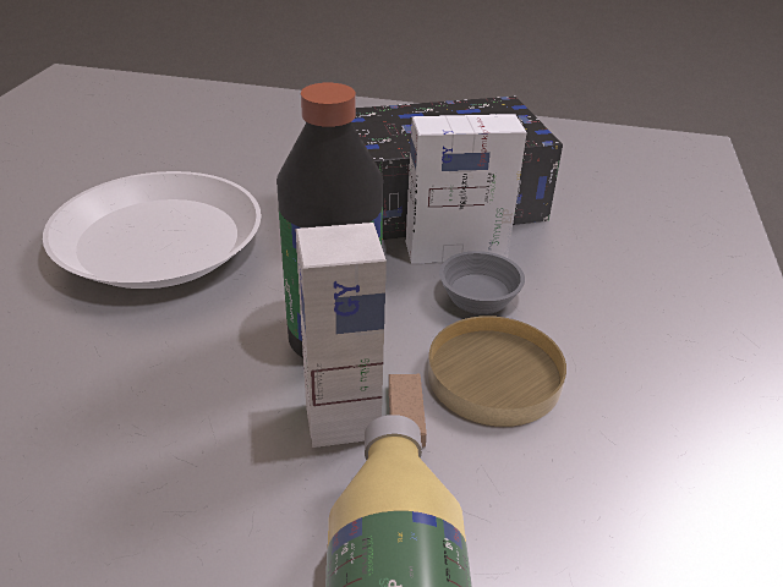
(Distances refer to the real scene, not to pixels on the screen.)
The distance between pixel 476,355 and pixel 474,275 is 9.0 centimetres.
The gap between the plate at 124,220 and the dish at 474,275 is 14.5 centimetres.
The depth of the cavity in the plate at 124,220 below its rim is 1.7 centimetres.
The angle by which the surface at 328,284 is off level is 90 degrees.
